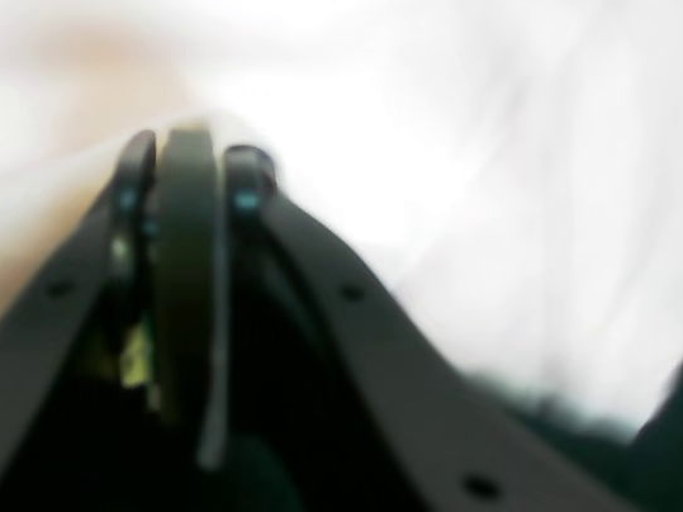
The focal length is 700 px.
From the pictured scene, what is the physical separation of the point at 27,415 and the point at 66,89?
13.5 cm

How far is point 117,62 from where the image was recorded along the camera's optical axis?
0.571 ft

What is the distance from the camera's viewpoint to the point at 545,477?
0.212 ft

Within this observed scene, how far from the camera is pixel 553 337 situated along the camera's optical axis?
199mm

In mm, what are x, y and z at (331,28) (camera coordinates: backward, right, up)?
(-176, -3, 57)

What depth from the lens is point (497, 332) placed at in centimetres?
19.8

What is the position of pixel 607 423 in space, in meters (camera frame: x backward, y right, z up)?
(-0.206, 0.069, -0.045)

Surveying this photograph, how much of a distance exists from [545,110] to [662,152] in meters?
0.03

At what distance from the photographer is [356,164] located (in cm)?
18.5

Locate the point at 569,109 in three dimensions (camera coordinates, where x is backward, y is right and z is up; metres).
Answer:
(-0.185, 0.054, 0.036)

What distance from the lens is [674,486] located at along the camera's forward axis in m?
0.21

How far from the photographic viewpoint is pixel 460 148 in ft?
0.61

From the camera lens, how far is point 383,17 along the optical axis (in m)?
0.18

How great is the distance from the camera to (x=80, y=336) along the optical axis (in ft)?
0.25
